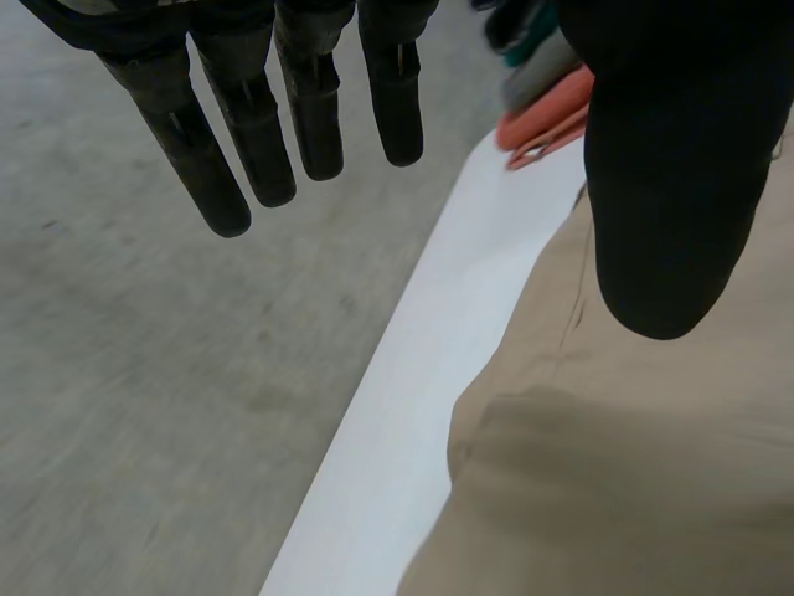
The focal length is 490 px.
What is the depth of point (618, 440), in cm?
28.9
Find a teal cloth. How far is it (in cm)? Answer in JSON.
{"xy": [541, 27], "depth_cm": 55.8}
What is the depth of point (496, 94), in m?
1.040
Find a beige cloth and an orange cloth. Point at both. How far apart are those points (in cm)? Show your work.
Beige cloth: pixel (622, 462), depth ~ 27.8 cm
Orange cloth: pixel (555, 118), depth ~ 57.8 cm
Difference in the image plane ~ 31.7 cm
Depth difference = 57.8 - 27.8 = 30.0 cm
Straight-line distance = sqrt(difference in the image plane**2 + depth difference**2) = sqrt(31.7**2 + 30.0**2) = 43.6 cm
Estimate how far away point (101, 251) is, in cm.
57.2
